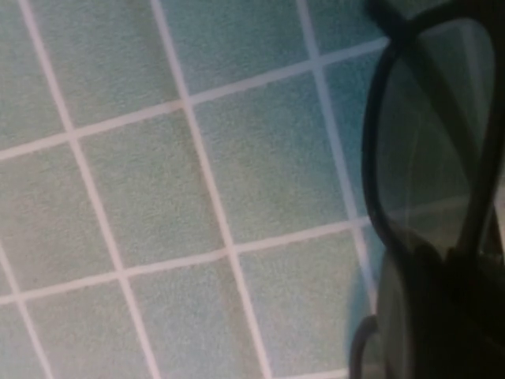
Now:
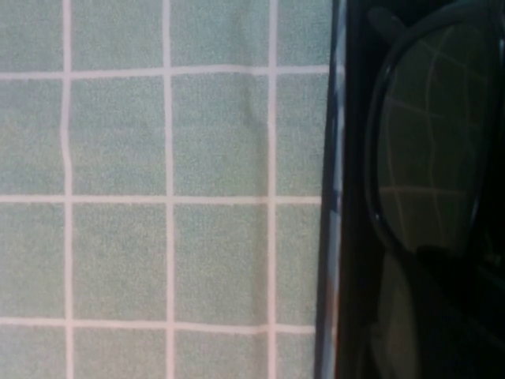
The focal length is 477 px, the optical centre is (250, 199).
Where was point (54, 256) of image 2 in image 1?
out of view
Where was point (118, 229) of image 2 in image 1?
out of view
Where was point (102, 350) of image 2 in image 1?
out of view
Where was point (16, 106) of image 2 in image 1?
out of view
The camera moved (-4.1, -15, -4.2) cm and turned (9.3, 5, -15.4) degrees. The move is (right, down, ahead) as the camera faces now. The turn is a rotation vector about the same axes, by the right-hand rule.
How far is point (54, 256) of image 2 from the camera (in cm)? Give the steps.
Same point in image 1: out of view, so can't triangulate
Estimated depth ≈ 20.8 cm
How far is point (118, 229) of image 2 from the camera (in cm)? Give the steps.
Same point in image 1: out of view, so can't triangulate
Estimated depth ≈ 20.6 cm
